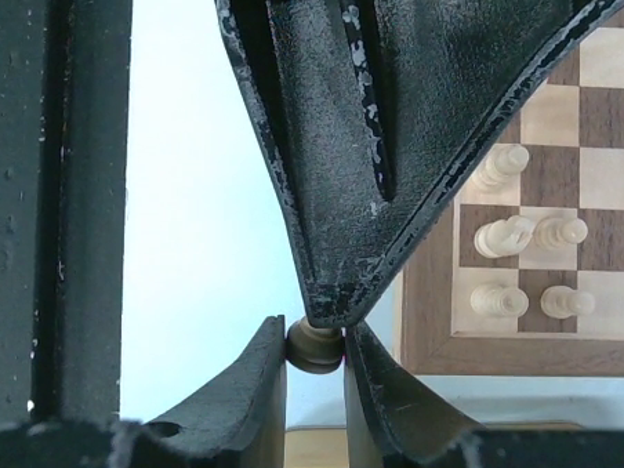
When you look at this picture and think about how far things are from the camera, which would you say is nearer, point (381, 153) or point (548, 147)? Point (381, 153).
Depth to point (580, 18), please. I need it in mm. 87 millimetres.
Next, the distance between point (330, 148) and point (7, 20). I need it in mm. 244 millimetres.
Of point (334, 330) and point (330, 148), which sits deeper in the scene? Point (334, 330).
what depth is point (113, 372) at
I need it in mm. 270 millimetres.
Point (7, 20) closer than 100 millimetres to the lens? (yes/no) No.
